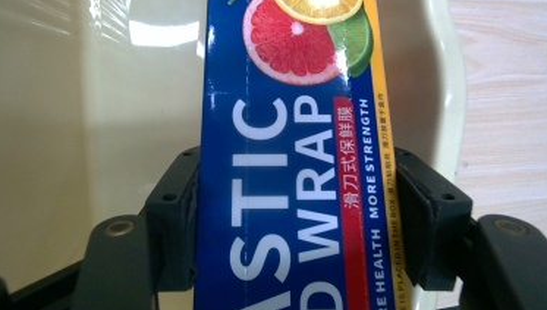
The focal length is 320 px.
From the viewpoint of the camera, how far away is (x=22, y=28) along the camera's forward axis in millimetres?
137

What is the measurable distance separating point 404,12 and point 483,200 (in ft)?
0.936

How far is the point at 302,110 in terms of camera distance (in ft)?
0.278

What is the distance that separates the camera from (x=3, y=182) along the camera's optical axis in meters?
0.124

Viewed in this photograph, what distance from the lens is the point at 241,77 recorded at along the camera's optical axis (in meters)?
0.085

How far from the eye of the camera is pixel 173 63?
0.217m

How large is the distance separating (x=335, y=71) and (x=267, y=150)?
0.095 feet

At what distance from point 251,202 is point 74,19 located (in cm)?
18.3

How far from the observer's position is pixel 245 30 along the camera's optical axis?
88mm

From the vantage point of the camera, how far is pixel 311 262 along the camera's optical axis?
79mm

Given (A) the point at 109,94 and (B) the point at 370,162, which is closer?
(B) the point at 370,162

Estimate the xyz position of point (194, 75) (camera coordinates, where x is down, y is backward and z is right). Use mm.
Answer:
(-56, -222, -56)

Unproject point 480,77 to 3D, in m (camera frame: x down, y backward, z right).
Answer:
(-0.068, -0.281, 0.180)

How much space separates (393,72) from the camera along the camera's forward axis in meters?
0.116

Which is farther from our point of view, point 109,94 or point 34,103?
point 109,94

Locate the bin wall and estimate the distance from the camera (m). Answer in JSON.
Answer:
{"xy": [38, 119], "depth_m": 0.150}

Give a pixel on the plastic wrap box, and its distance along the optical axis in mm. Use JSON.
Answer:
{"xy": [291, 193], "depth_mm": 81}

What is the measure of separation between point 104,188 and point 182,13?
0.132 meters

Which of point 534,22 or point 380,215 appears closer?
point 380,215
